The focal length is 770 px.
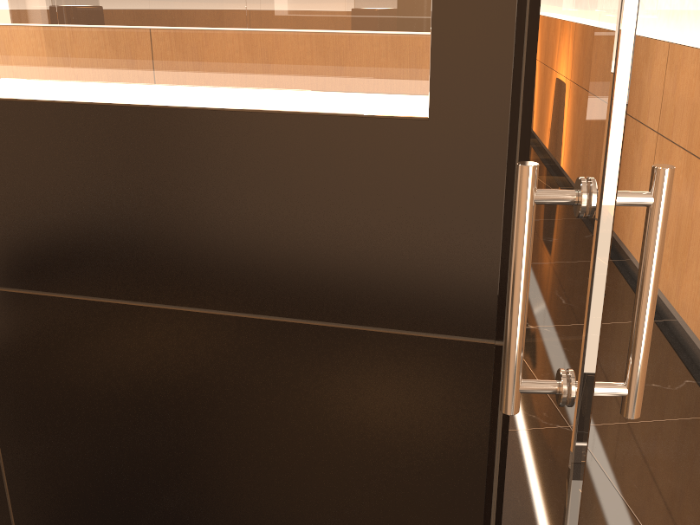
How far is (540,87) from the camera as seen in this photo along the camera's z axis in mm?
1205

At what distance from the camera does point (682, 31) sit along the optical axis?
4.11 meters

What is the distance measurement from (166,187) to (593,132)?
1.30 m

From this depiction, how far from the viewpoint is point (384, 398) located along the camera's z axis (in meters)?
1.94

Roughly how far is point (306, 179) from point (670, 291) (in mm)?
3029

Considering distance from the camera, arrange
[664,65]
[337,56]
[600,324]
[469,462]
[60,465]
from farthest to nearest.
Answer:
[664,65], [60,465], [469,462], [337,56], [600,324]

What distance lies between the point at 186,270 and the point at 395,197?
1.93 feet

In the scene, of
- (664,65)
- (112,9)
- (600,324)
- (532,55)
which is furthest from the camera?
(664,65)

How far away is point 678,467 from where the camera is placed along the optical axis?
2893 millimetres

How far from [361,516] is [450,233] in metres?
0.85

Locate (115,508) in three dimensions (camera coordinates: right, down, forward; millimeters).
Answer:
(-696, 731, 2312)

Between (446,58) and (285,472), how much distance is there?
1.17 metres

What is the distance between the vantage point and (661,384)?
3.51 m

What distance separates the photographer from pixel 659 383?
11.6 ft

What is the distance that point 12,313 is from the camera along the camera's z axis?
2174 millimetres

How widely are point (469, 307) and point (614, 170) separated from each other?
3.39 ft

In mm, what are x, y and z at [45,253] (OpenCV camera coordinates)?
(-807, -24, 2078)

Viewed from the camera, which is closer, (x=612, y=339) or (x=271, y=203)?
(x=271, y=203)

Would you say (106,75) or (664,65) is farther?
(664,65)

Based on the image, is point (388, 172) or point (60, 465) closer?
point (388, 172)

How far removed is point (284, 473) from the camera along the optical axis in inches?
82.7

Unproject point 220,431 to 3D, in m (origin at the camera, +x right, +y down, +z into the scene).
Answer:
(-0.35, 0.46, 2.11)

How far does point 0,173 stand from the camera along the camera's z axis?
6.67 ft
